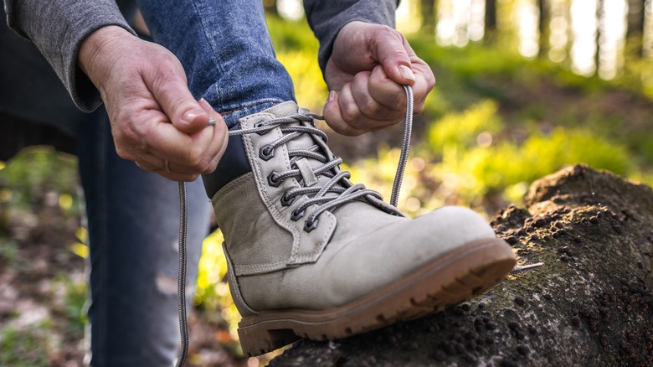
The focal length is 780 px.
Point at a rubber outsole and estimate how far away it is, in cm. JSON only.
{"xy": [386, 301], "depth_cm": 65.5}
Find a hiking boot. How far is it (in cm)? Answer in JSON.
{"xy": [335, 242], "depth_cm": 72.9}
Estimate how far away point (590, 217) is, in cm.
87.5
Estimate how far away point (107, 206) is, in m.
1.09
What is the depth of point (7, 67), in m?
1.01
